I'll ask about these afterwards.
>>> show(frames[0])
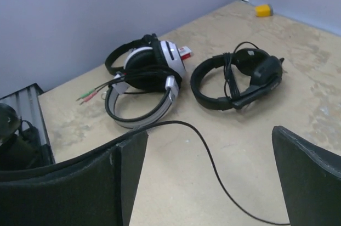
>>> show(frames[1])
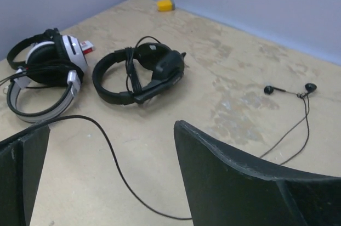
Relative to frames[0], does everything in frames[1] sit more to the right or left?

Left.

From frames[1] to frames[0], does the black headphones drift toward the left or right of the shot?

Right.

